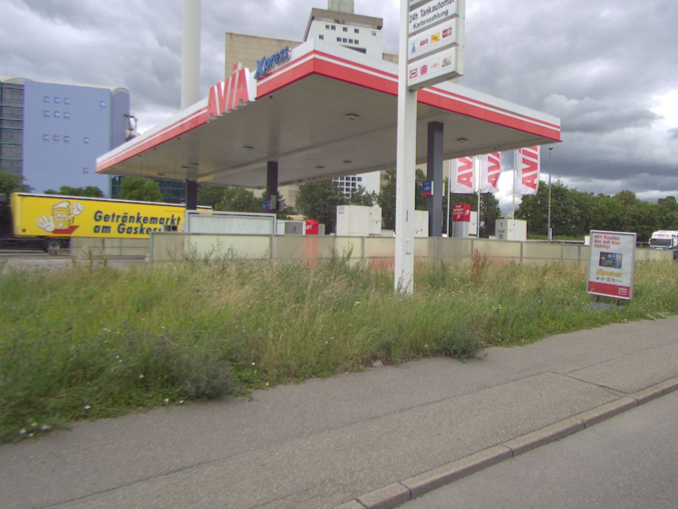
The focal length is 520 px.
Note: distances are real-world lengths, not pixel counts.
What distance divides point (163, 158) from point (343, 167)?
28.4ft

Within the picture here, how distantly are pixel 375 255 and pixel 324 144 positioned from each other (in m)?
9.43

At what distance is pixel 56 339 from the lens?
16.9ft

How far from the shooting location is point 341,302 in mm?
7388

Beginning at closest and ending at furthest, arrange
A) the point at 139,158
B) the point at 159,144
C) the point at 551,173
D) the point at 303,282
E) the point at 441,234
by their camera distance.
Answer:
the point at 303,282 → the point at 441,234 → the point at 159,144 → the point at 139,158 → the point at 551,173

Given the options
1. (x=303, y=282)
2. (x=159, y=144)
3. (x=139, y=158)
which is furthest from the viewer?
(x=139, y=158)

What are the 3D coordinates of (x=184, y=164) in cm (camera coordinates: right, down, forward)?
(-772, -442, 2714)

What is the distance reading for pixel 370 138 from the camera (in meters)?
18.6

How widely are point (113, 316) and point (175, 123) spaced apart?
586 inches

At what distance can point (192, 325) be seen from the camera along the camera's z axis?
18.4 ft

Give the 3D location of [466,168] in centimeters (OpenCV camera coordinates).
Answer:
(958, -622, 3803)

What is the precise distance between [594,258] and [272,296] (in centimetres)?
699

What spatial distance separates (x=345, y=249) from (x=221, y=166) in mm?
17161

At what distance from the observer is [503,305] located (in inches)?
290

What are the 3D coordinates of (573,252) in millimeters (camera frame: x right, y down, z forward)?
(8484, -51, 17930)

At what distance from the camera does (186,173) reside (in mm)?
30615

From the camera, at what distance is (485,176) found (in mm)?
37501

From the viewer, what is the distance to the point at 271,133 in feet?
62.5

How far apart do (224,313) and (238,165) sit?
21420mm

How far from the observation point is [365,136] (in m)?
18.2

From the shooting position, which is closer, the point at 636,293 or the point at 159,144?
the point at 636,293

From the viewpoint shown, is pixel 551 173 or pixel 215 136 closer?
pixel 215 136
